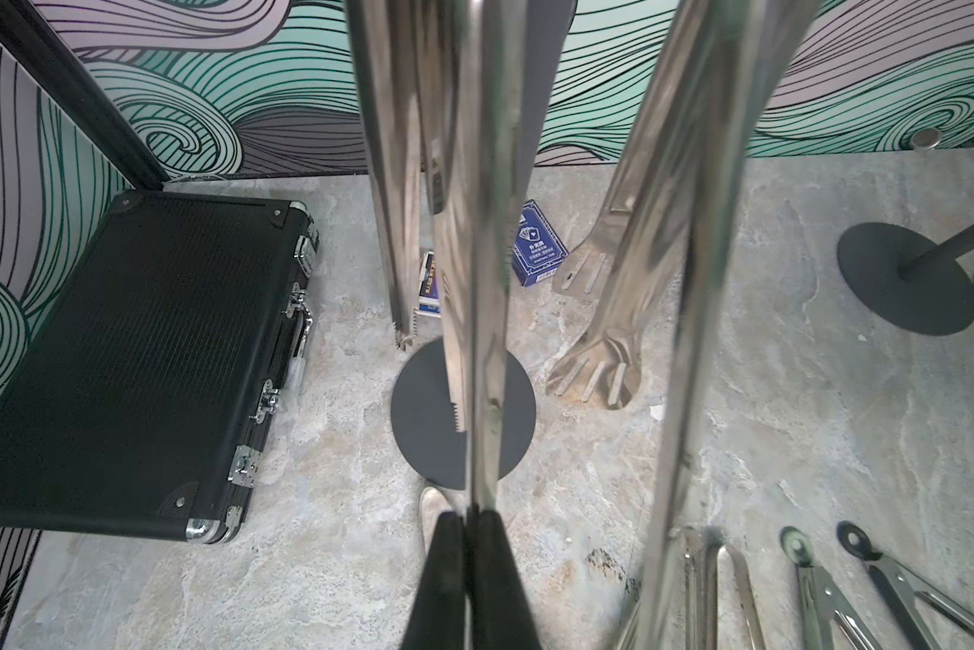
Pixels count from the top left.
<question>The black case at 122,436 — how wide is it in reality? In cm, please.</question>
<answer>23 cm</answer>
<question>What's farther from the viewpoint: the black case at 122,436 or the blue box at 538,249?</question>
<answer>The blue box</answer>
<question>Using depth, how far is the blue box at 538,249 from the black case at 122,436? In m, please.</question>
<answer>0.42 m</answer>
